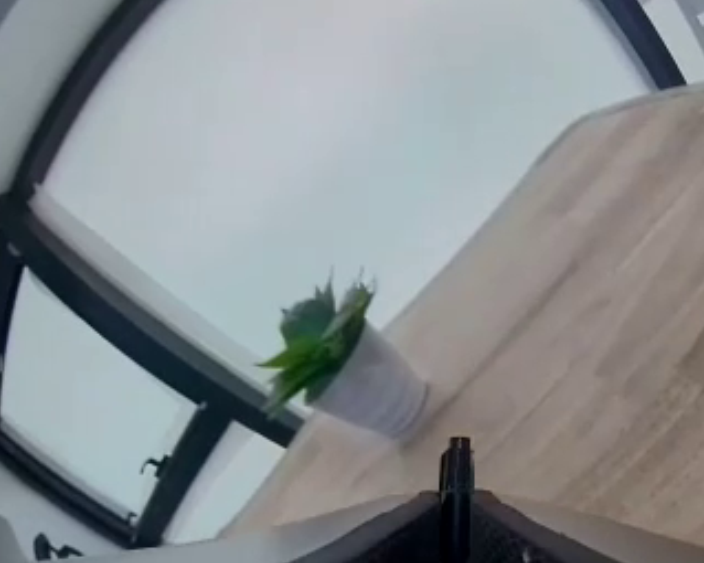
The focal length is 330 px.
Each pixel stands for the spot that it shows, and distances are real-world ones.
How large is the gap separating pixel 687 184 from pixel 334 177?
78.8 cm

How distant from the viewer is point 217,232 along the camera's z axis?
36.11 inches

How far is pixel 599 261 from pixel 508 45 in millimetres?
898

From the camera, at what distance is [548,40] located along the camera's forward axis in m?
0.784

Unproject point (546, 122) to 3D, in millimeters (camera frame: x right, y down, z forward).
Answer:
(535, -494, 839)

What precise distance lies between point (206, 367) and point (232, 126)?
626 millimetres

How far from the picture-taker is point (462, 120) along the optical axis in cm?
84.8

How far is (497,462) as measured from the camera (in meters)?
0.192

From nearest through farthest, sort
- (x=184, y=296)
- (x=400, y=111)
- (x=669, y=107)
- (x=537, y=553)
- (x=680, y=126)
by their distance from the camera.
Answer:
(x=537, y=553) < (x=680, y=126) < (x=669, y=107) < (x=400, y=111) < (x=184, y=296)

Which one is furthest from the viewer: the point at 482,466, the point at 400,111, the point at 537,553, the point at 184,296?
the point at 184,296

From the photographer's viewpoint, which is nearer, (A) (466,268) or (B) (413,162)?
(A) (466,268)

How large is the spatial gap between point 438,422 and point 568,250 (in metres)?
0.213

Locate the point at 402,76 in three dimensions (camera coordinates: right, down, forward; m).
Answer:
(0.105, -0.544, 0.829)

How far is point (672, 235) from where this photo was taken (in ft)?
0.578

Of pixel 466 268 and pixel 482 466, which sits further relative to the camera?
pixel 466 268

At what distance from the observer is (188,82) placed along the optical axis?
2.746 ft

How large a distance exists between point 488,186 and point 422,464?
0.825m

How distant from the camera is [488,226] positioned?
0.508 m

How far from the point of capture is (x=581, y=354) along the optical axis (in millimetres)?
189

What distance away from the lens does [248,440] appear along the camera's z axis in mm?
984

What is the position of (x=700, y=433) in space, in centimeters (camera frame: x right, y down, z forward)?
(15.8, 6.8, 8.8)

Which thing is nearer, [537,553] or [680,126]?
[537,553]

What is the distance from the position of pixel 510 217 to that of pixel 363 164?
0.515m
